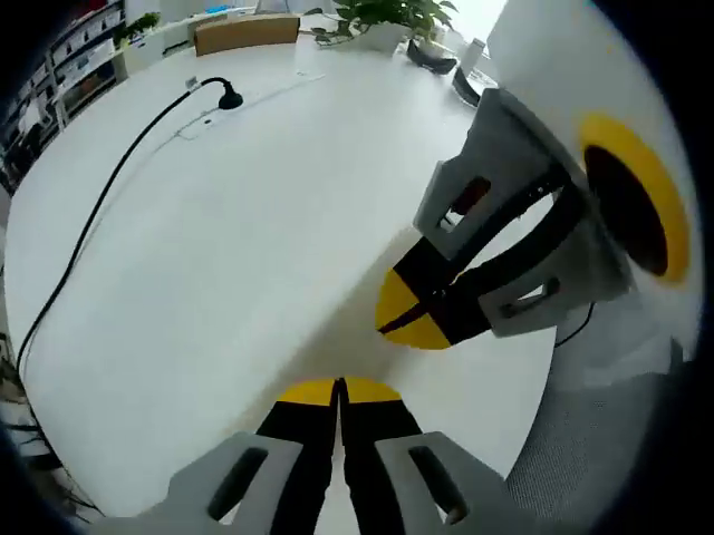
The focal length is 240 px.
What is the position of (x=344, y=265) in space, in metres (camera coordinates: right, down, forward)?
(-0.003, -0.003, 0.199)

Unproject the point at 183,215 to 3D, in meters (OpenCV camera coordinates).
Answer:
(-0.154, -0.050, 0.179)

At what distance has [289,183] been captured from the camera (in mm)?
219

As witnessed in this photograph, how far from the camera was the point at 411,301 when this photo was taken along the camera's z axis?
10.1 cm

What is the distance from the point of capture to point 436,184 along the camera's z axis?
75 mm

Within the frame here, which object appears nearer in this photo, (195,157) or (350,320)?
(350,320)

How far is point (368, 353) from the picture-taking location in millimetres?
175

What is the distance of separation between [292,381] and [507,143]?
179mm

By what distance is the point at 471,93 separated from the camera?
0.440 meters

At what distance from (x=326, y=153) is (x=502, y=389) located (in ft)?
1.088

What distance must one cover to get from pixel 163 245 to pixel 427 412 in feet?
0.901

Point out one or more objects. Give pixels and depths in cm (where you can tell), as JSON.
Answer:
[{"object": "black cable", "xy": [231, 100]}, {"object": "white round table", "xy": [223, 245], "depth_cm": 17.9}]

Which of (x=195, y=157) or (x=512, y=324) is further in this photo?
(x=195, y=157)

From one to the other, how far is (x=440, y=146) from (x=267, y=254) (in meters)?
0.313

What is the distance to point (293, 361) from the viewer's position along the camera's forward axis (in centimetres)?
15.9

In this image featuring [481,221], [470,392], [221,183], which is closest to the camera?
[481,221]

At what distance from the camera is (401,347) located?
0.183m

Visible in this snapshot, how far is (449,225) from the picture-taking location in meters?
0.081
